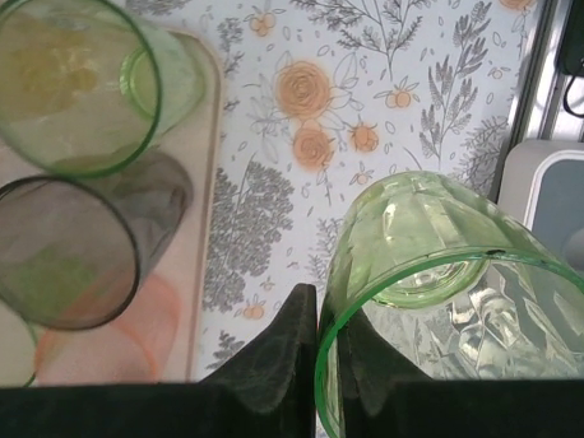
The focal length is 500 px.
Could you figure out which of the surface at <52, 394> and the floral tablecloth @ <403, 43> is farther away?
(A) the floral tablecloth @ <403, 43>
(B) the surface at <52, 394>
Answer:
(A) the floral tablecloth @ <403, 43>
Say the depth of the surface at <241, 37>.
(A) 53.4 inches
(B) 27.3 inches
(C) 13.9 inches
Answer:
(C) 13.9 inches
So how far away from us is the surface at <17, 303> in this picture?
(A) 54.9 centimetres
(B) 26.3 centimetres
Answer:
(B) 26.3 centimetres
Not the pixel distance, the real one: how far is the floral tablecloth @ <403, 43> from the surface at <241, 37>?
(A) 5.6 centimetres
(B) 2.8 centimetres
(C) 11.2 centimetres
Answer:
(C) 11.2 centimetres
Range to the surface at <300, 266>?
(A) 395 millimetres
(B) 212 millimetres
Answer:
(A) 395 millimetres
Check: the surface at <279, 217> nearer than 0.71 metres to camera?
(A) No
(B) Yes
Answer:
(B) Yes
